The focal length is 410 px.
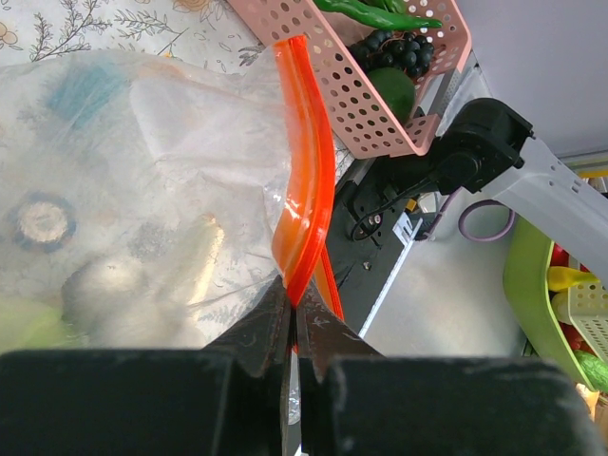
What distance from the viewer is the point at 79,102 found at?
28.7 centimetres

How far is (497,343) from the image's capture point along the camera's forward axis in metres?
0.674

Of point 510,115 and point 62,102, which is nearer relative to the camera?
point 62,102

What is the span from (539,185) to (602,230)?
7.4 centimetres

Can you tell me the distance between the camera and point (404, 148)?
1.353 ft

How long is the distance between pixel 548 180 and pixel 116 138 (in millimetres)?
385

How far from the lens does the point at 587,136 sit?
68.7 centimetres

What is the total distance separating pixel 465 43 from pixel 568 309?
0.431 meters

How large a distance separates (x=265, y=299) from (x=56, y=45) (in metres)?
0.273

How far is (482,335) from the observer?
0.641 meters

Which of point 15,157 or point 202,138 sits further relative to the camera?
point 202,138

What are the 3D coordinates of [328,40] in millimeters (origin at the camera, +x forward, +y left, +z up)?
(347, -20, 159)

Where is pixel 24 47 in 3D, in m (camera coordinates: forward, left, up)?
(0.267, 0.186, 0.119)

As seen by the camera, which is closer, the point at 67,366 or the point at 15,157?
the point at 67,366

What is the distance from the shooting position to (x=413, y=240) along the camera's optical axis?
53.8cm

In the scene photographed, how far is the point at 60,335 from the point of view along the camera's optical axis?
0.822 ft

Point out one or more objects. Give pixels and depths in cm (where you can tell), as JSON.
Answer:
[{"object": "orange-red zipper", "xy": [305, 190]}, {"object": "long green pod", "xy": [369, 14]}, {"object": "clear zip-top bag", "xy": [85, 161]}, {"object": "pink basket", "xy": [351, 86], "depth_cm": 37.6}]

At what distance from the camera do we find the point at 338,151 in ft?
1.493
